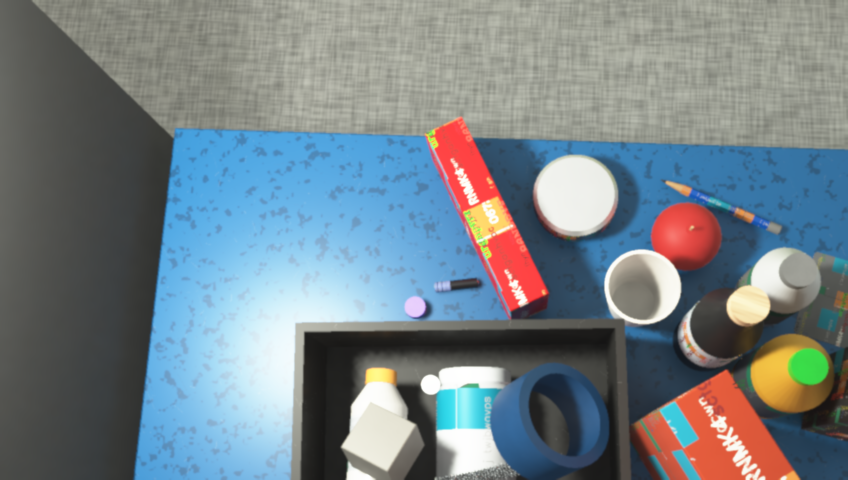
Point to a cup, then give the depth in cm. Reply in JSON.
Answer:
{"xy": [642, 287], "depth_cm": 108.0}

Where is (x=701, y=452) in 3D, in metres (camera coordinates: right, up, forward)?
(0.195, -0.149, 0.751)

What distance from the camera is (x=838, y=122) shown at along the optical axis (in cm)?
203.7

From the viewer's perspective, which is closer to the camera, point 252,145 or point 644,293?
point 644,293

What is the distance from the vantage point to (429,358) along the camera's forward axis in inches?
42.71

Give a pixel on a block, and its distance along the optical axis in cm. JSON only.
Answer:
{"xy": [383, 444], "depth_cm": 93.2}

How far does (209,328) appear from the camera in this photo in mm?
1116

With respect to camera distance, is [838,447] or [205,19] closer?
[838,447]

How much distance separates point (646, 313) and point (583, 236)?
10.0 cm

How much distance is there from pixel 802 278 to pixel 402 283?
0.394m

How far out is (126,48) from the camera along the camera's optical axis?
2210 millimetres

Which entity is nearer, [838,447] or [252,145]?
[838,447]

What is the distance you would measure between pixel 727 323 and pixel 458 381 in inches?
10.30

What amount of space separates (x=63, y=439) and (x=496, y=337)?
0.412 m

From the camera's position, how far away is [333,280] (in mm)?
1115

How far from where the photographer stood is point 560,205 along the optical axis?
107.4 centimetres

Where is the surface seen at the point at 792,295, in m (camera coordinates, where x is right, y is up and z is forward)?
(0.327, -0.049, 0.949)

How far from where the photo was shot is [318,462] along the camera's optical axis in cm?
104.0

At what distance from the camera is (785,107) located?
2.053m
